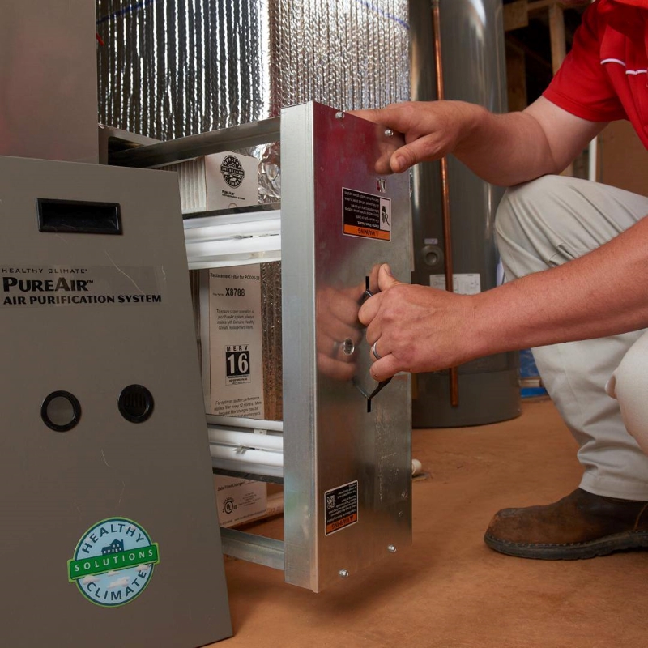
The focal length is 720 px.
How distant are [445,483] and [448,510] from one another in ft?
0.77

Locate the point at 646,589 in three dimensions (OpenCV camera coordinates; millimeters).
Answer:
(454, 373, 1011)

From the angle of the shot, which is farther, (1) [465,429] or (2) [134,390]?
(1) [465,429]

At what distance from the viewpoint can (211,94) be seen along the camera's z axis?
1.36 metres

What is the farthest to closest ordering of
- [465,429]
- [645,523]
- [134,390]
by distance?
1. [465,429]
2. [645,523]
3. [134,390]

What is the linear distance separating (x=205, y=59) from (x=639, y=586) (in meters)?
1.16

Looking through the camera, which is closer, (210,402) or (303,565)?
(303,565)

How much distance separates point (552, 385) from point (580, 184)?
1.14 feet

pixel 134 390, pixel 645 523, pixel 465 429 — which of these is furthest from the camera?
pixel 465 429

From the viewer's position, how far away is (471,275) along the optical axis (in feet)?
8.11

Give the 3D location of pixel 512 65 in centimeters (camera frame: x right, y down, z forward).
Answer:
(115, -158, 440)

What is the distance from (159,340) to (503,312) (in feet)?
1.31

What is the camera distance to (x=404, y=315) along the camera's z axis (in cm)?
83

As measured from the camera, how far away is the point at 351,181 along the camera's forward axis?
854 millimetres

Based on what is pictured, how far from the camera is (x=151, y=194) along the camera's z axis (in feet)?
2.83

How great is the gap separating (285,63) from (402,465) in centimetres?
78

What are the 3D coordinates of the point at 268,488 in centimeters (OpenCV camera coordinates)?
(-11, 33, 145)

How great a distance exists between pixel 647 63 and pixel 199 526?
0.95m

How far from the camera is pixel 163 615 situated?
0.81m

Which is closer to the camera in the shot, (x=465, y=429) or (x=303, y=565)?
(x=303, y=565)

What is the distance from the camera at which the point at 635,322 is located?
803 millimetres

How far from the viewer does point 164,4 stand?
56.2 inches

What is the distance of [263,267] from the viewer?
129cm
